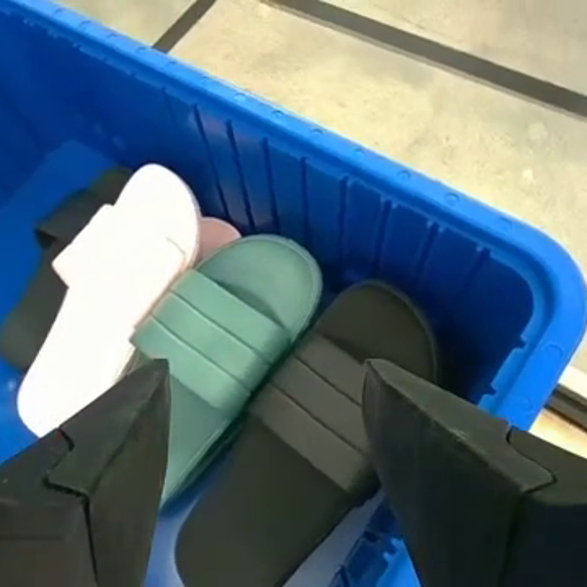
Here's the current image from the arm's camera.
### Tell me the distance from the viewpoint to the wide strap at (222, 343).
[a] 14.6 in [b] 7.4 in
[a]

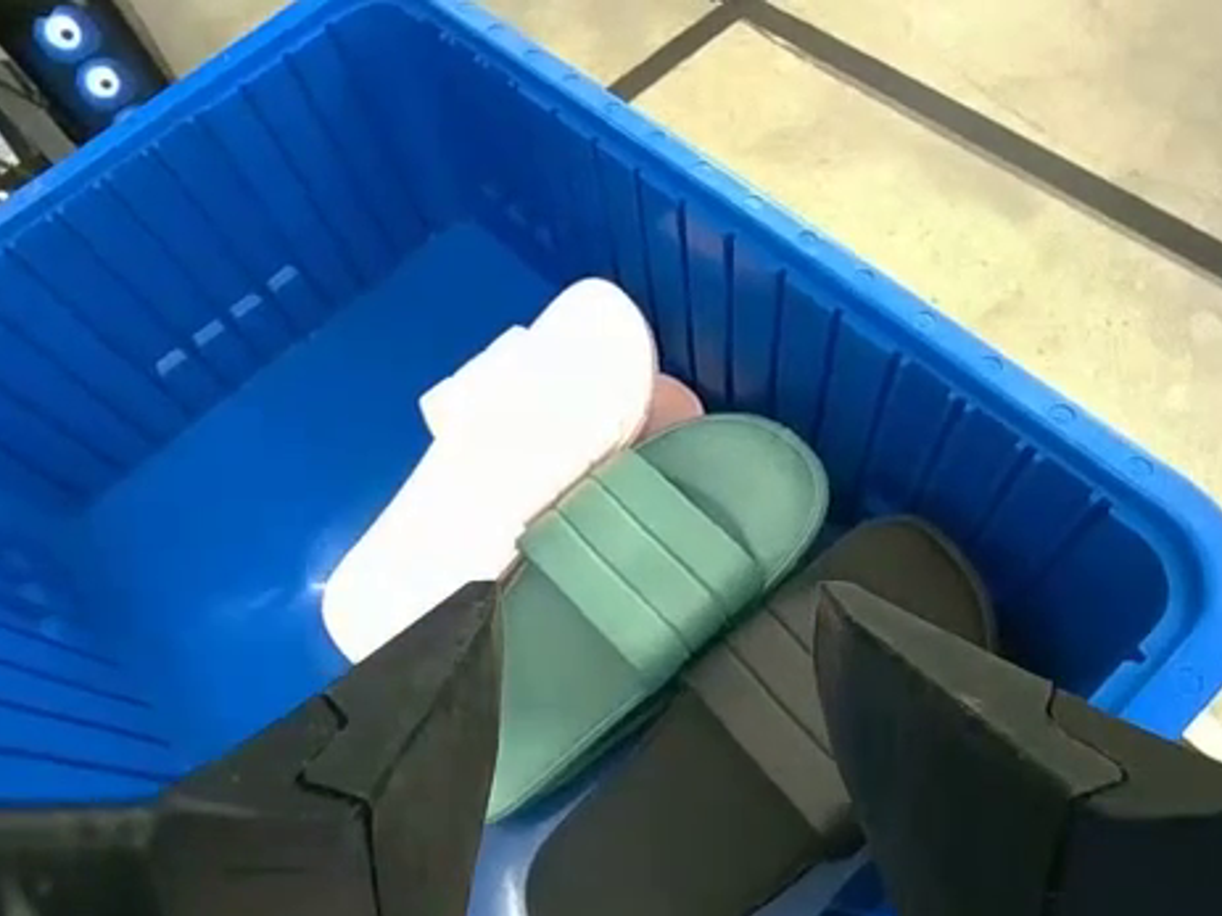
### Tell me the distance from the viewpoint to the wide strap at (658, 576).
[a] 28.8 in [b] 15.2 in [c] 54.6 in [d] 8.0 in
[b]

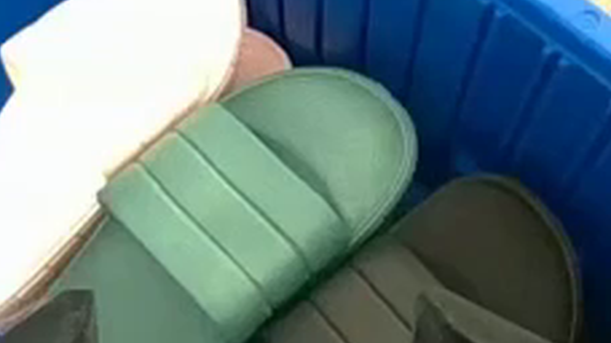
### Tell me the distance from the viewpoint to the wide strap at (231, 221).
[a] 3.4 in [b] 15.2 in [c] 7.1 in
[b]

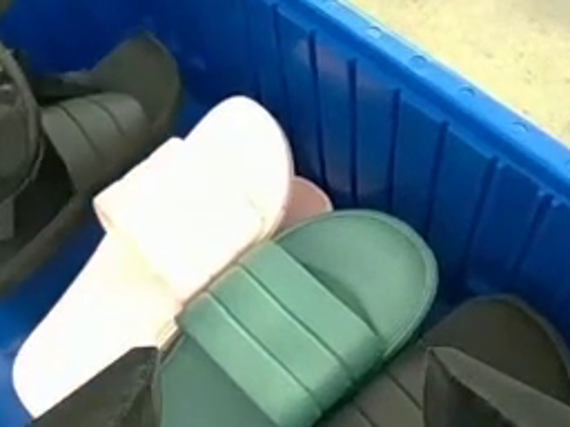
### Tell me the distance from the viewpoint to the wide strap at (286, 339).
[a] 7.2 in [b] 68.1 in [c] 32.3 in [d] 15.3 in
[d]

